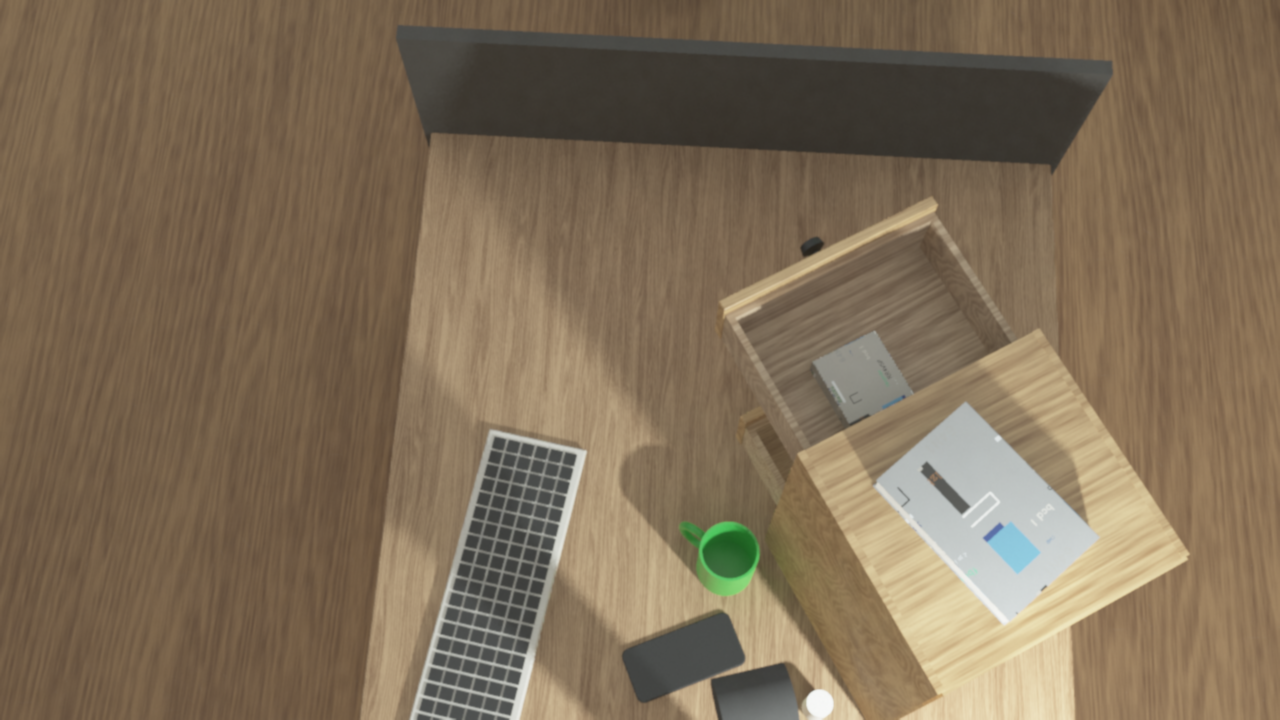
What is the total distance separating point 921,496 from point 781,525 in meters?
0.304

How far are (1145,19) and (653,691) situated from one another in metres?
1.822

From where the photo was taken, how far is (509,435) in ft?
5.978

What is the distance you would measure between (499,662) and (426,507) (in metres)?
0.225

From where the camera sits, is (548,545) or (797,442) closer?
(797,442)

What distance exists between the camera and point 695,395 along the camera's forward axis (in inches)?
73.02

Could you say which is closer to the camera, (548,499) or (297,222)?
(548,499)

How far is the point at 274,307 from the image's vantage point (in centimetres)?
258.4

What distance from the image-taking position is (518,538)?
1773 mm

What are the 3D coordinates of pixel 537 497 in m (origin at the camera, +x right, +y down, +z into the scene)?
(-0.132, 0.177, 1.794)

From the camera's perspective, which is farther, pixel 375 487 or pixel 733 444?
pixel 375 487

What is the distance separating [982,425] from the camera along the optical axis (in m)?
1.393

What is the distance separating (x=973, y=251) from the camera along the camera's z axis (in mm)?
1924

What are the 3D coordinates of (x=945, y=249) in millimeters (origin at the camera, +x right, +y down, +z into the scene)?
(334, -121, 1523)

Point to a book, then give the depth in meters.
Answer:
(985, 512), 1.363 meters

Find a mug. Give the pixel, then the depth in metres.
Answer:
(723,556), 1.778 metres

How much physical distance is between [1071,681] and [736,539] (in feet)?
1.473

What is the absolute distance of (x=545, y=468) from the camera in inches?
71.15

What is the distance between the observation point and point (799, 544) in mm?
1600
